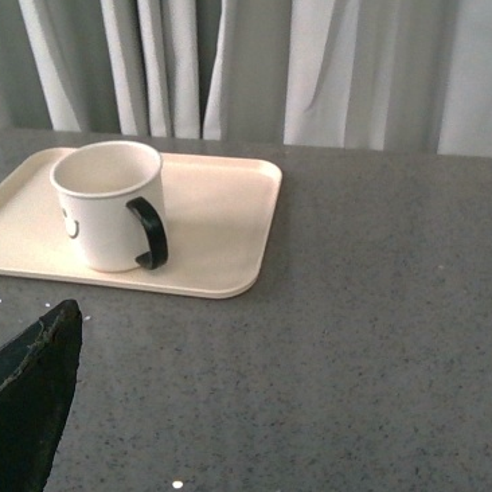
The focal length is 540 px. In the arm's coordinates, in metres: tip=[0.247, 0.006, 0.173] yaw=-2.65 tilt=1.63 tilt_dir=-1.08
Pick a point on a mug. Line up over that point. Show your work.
Mug: at (109, 205)
Spot straight below the gripper: below the image
Offset right in the image ≈ -0.131 m
Offset up in the image ≈ 0.296 m
Image right, in the arm's axes = (cos(yaw), sin(yaw)) = (cos(-2.65), sin(-2.65)) = (-0.882, -0.472)
Image up, in the arm's axes = (-sin(yaw), cos(yaw)) = (0.472, -0.882)
Move = offset right × image right + offset up × image up = -0.131 × (-0.882, -0.472) + 0.296 × (0.472, -0.882) = (0.255, -0.199) m
New position = tip + move = (0.247, 0.006) + (0.255, -0.199) = (0.502, -0.193) m
Length of the move = √(0.255² + (-0.199)²) = 0.323 m
Lined up before moving (within 0.02 m)? 0.323 ≥ 0.02, so no
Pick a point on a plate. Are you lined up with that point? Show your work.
Plate: at (221, 222)
Spot straight below the gripper: below the image
Offset right in the image ≈ -0.054 m
Offset up in the image ≈ 0.389 m
Image right, in the arm's axes = (cos(yaw), sin(yaw)) = (cos(-2.65), sin(-2.65)) = (-0.882, -0.472)
Image up, in the arm's axes = (-sin(yaw), cos(yaw)) = (0.472, -0.882)
Move = offset right × image right + offset up × image up = -0.054 × (-0.882, -0.472) + 0.389 × (0.472, -0.882) = (0.231, -0.318) m
New position = tip + move = (0.247, 0.006) + (0.231, -0.318) = (0.478, -0.312) m
Length of the move = √(0.231² + (-0.318)²) = 0.393 m
Lined up (within 0.02 m)? 0.393 ≥ 0.02, so no
